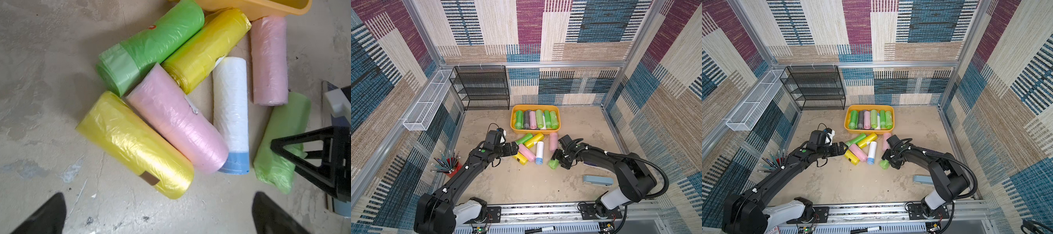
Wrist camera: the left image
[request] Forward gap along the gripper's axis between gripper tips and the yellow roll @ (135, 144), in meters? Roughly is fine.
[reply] About 0.08 meters.
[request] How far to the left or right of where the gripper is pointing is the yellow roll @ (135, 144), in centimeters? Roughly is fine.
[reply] Left 2 centimeters.
